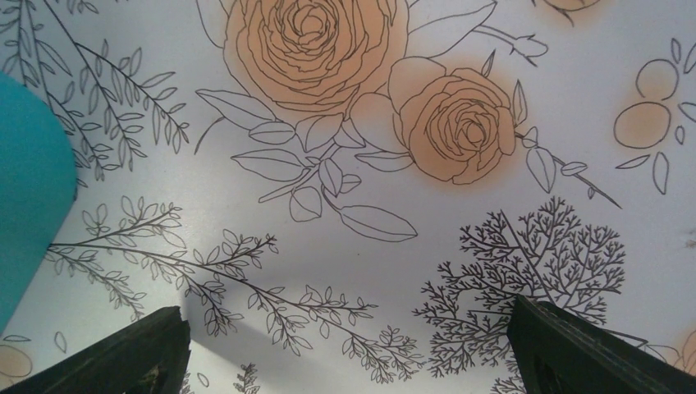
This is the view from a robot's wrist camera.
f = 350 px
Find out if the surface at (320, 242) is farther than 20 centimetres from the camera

no

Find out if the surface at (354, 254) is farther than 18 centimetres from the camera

no

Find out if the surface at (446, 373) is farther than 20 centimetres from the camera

no

